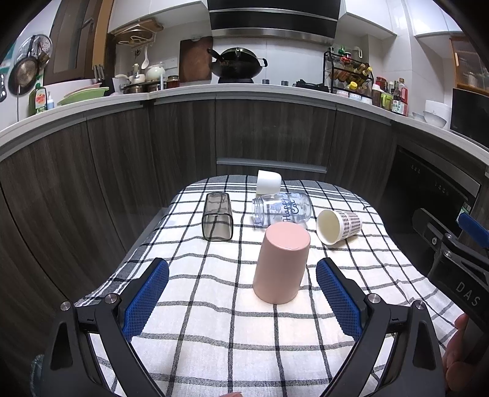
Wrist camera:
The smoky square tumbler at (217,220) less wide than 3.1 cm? no
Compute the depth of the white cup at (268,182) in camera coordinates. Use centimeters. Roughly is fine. 49
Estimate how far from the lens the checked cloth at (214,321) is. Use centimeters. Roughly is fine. 22
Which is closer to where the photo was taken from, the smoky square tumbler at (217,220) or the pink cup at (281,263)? pink cup
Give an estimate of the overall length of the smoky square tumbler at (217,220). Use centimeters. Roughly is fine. 10
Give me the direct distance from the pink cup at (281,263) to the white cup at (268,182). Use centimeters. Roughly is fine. 31
